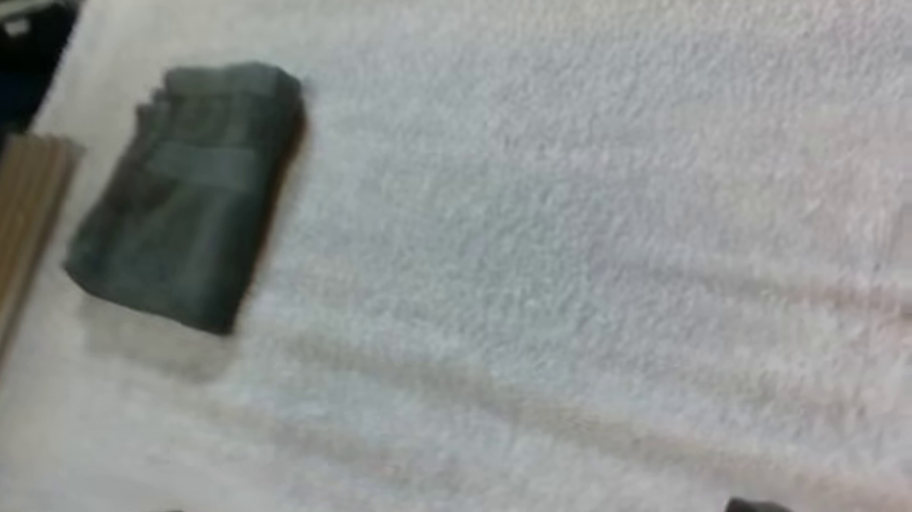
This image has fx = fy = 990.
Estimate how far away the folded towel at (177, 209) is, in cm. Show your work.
True size ≈ 14.8 cm
Endpoints: (144, 311), (225, 66)
Apparent size = √((225 − 144)² + (311 − 66)²) = 258 px
Depth = focal length × true size ÷ apparent size = 990 × 14.8 ÷ 258 = 56.8 cm
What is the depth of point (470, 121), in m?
0.49
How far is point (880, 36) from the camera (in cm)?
36.5
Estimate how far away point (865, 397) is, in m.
0.35
